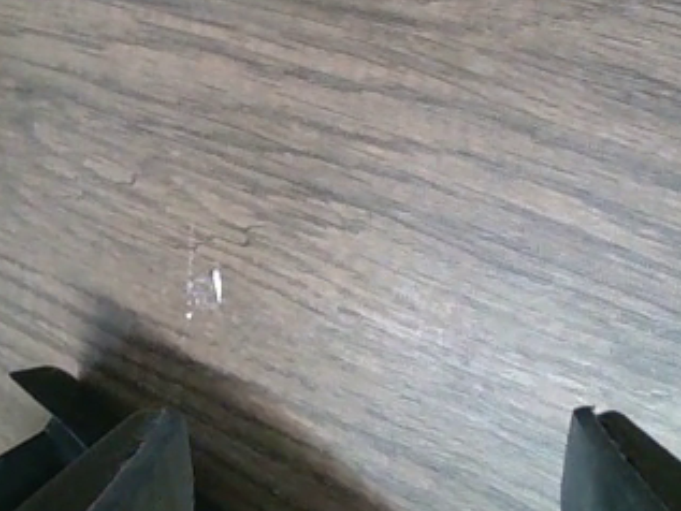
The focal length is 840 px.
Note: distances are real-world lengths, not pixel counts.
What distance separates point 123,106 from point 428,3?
10.8 cm

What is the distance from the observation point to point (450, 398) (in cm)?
22.1

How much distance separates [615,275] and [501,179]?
0.107 ft

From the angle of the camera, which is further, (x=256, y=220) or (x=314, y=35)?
(x=256, y=220)

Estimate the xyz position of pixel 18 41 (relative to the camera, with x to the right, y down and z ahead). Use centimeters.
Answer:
(-10.4, -6.9, 26.6)

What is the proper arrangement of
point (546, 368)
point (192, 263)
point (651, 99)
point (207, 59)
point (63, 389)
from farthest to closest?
1. point (63, 389)
2. point (192, 263)
3. point (207, 59)
4. point (546, 368)
5. point (651, 99)

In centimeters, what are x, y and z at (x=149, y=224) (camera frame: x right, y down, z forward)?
(-5.9, -1.0, 26.1)

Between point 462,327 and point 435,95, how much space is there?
58 millimetres

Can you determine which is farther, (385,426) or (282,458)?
(282,458)

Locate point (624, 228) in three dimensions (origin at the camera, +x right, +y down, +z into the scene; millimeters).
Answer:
(61, -6, 178)

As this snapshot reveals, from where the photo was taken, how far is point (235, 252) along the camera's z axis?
0.245m

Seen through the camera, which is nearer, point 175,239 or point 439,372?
point 439,372

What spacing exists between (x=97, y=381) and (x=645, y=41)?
0.726 ft

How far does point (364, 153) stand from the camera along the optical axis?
0.208m

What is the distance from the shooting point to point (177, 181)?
0.248 m

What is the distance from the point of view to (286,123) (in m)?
0.218

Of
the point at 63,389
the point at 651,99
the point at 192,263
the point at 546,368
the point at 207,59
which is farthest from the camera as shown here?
the point at 63,389

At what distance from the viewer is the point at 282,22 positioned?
0.683 feet

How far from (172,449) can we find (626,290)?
124 millimetres

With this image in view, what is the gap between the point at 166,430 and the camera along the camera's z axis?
8.9cm

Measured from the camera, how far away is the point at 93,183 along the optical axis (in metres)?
0.269

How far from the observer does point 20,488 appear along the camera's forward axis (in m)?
0.316

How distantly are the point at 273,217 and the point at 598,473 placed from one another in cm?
15.9
